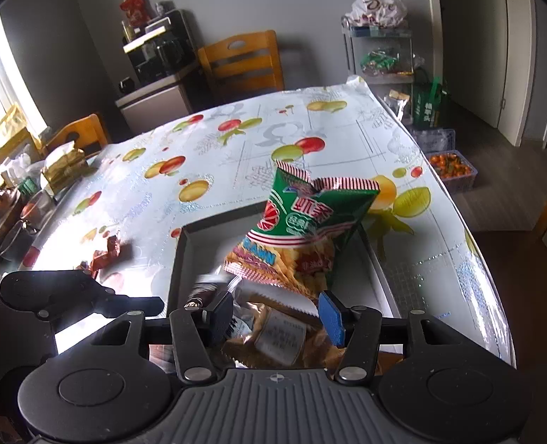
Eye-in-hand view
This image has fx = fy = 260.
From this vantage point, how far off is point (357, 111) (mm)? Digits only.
458
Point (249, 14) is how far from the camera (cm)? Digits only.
107.0
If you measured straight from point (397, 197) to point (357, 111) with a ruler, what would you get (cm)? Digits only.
25.4
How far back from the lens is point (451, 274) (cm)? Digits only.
19.3
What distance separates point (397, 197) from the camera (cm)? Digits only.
28.4
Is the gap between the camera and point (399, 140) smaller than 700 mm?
yes
